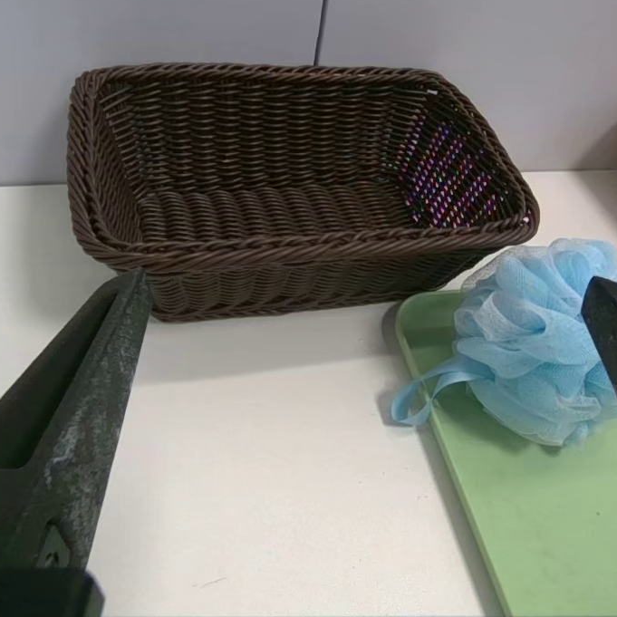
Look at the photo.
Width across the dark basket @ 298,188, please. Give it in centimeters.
18.7 cm
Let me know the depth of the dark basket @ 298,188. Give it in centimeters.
50.8 cm
